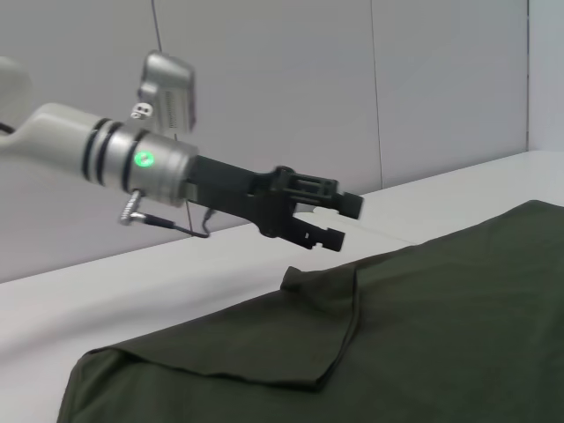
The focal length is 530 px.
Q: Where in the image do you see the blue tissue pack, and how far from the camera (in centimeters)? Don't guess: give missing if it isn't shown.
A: missing
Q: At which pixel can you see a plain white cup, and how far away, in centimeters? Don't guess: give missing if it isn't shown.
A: missing
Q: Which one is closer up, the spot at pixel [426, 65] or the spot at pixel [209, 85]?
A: the spot at pixel [209, 85]
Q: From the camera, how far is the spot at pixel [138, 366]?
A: roughly 43.9 centimetres
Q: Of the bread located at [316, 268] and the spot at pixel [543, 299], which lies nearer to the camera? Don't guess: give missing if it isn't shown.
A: missing
